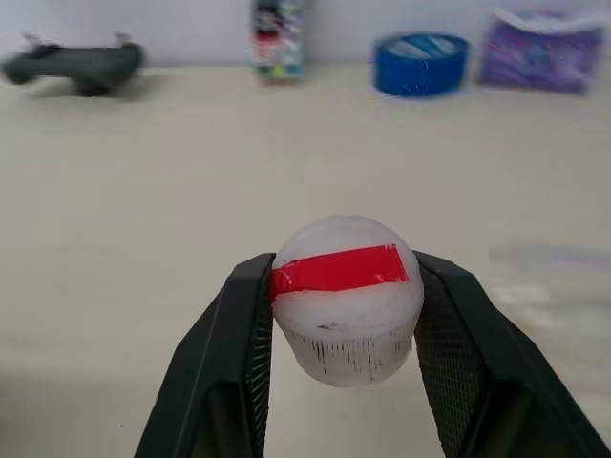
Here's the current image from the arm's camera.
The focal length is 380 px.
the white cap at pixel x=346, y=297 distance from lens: 7.6cm
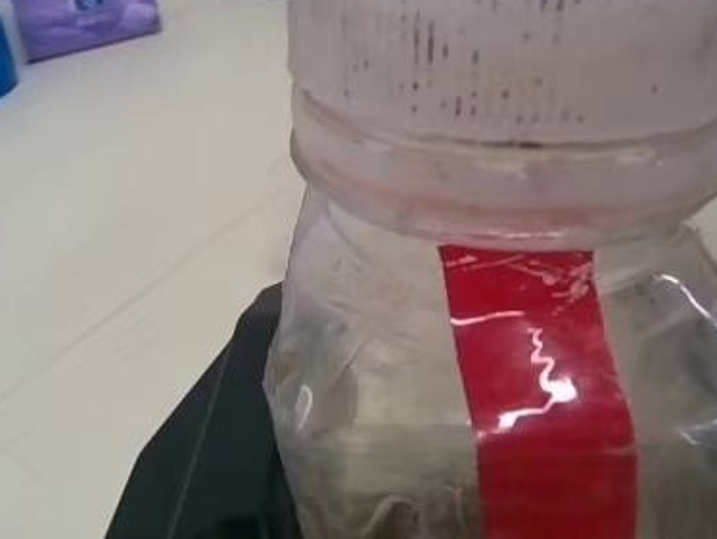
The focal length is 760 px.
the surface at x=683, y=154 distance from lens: 5.6cm
